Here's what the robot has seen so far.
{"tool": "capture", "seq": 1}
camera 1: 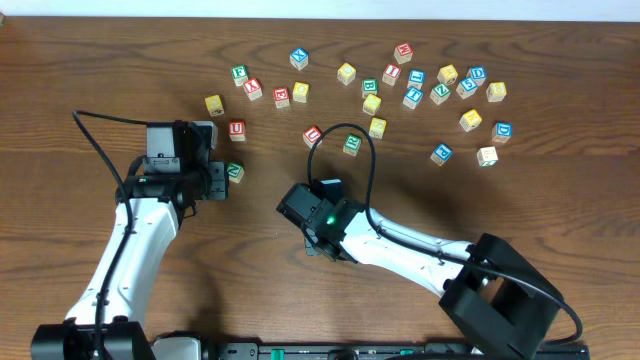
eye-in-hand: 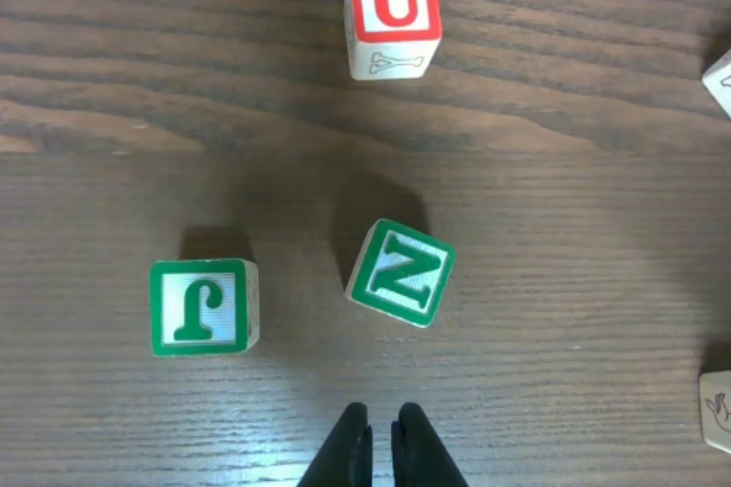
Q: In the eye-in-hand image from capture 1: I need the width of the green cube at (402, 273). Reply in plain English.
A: It measures about 31 mm.
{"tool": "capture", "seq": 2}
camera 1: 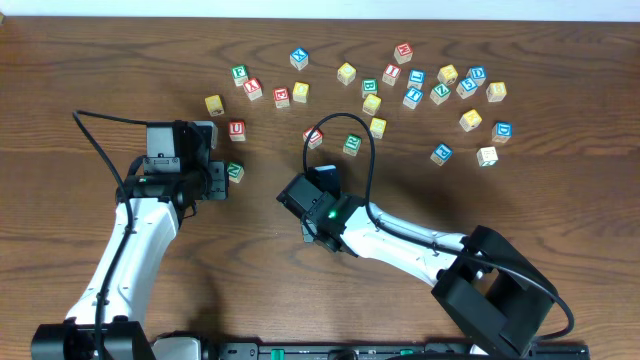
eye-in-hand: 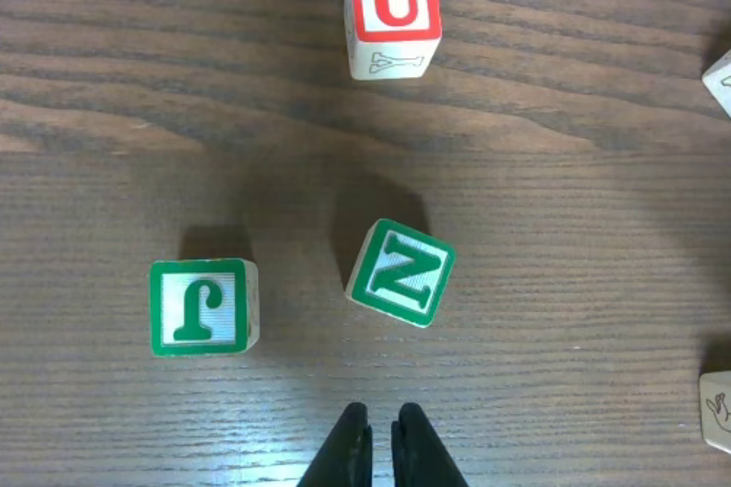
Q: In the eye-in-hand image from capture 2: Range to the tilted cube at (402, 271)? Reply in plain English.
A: Maybe 157 mm.
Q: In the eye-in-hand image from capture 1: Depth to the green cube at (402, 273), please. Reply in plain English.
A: The camera is 157 mm from the green cube at (402, 273).
